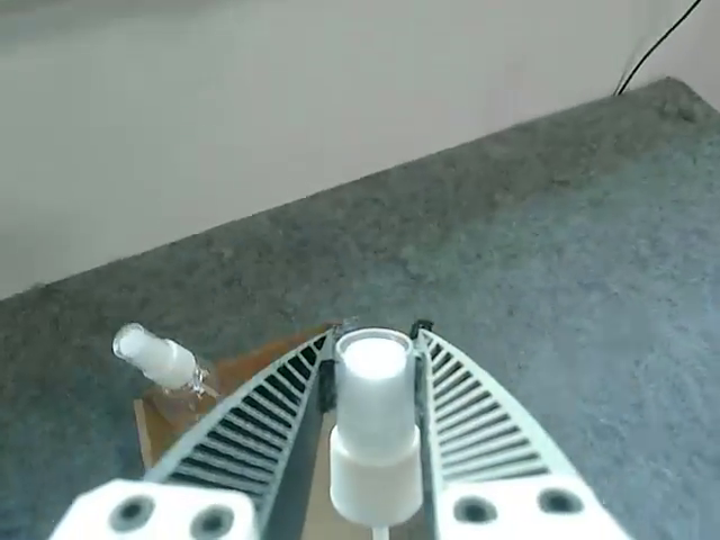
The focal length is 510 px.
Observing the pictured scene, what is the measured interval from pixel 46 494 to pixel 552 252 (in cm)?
44.1

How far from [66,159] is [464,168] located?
366mm

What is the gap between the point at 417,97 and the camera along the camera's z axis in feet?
1.592

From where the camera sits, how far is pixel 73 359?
401mm

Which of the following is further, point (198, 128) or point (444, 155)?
point (444, 155)

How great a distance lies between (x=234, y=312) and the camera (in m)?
0.427

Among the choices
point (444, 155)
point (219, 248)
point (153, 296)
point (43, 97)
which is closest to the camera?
point (43, 97)

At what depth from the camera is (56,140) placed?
0.364 m

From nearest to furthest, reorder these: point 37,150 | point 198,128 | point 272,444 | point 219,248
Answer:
point 272,444 < point 37,150 < point 198,128 < point 219,248

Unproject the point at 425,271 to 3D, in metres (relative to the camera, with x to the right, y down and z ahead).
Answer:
(0.060, 0.003, 0.454)

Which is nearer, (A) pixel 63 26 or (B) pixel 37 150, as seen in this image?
(A) pixel 63 26

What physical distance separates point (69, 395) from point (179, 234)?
0.536ft

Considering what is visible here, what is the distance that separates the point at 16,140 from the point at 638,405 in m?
0.486

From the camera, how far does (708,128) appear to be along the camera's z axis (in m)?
0.578

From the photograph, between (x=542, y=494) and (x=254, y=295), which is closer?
(x=542, y=494)

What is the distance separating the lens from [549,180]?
527mm

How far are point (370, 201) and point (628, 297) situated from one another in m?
0.248

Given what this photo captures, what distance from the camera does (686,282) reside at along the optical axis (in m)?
0.448

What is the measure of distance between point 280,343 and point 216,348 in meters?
0.069

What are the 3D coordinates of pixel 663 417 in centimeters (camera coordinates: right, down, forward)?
(22.4, 11.0, 37.5)

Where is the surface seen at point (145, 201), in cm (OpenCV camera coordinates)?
(-18.1, -5.6, 43.3)

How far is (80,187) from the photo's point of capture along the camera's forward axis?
39.8 centimetres

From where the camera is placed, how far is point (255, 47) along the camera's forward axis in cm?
38.1
